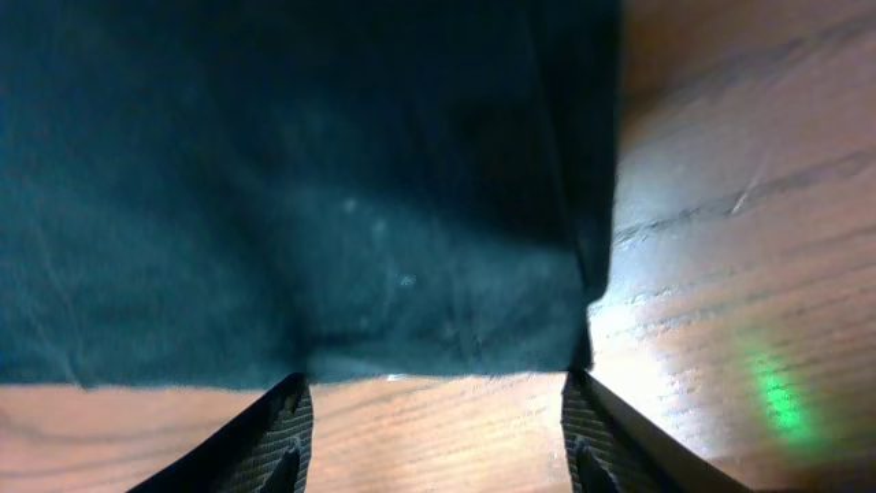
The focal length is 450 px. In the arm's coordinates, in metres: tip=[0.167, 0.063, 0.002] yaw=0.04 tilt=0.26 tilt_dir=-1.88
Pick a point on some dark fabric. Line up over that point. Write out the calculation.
Dark fabric: pixel (308, 173)
Going straight down, the gripper lands at: (438, 364)
Gap right in the image: about -0.024 m
Gap up in the image: about 0.047 m
Image right, in the arm's axes = (cos(yaw), sin(yaw)) = (cos(0.04), sin(0.04)) = (0.999, 0.040)
Image up, in the arm's axes = (-sin(yaw), cos(yaw)) = (-0.040, 0.999)
Move = gap right * image right + gap up * image up = -0.024 * (0.999, 0.040) + 0.047 * (-0.040, 0.999) = (-0.026, 0.046) m
Goal = tip + move = (0.167, 0.063) + (-0.026, 0.046) = (0.141, 0.109) m
Length of the move = sqrt((-0.026)^2 + 0.046^2) = 0.053 m
Lined up before moving (within 0.02 m)? 0.053 >= 0.02, so no
